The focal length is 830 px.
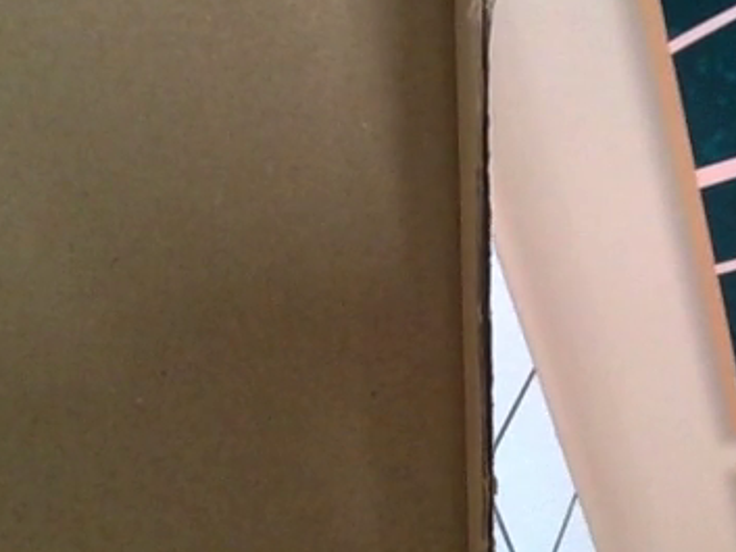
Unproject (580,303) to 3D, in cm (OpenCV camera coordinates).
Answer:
(13.0, 1.7, 49.5)

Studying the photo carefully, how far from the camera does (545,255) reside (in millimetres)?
489

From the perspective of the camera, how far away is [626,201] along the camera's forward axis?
0.45 m

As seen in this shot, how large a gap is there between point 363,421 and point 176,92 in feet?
0.20

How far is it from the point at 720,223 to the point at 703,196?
1.8 centimetres

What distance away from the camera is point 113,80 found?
144 mm

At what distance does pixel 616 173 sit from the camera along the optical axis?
0.45 metres

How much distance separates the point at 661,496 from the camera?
1.763ft

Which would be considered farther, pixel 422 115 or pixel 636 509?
pixel 636 509

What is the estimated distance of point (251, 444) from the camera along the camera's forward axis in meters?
0.14

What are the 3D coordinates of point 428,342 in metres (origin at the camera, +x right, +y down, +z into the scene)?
(0.009, 0.010, 0.126)

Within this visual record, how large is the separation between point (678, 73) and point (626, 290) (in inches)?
5.11

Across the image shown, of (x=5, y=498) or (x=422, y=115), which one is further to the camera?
(x=5, y=498)

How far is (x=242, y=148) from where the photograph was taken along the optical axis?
137 mm

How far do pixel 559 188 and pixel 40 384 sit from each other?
0.37m

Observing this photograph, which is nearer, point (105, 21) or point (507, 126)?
point (105, 21)

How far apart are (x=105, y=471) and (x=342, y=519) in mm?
44

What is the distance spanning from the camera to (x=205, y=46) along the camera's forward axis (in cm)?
13.9

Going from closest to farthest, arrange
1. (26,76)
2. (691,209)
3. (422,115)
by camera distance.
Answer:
(422,115) < (26,76) < (691,209)

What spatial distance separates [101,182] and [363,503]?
6.9cm

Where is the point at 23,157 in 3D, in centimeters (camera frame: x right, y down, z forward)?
(-5.8, -2.0, 14.9)

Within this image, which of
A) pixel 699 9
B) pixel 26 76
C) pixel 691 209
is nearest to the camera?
pixel 26 76

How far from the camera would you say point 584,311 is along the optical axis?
1.631 feet
